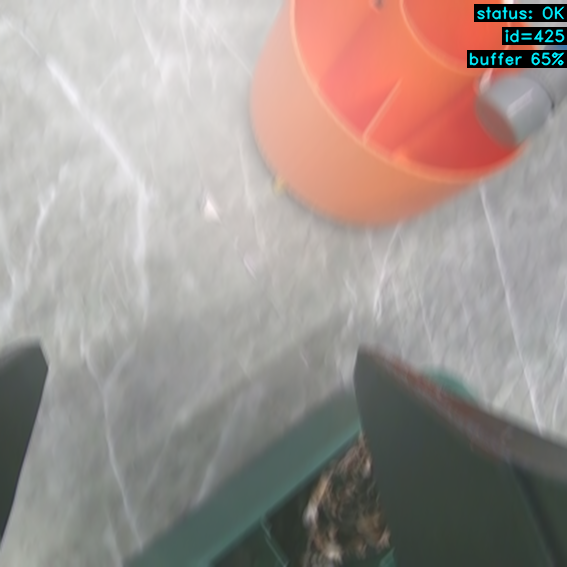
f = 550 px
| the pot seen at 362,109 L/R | right |
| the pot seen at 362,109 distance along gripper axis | 18.4 cm |
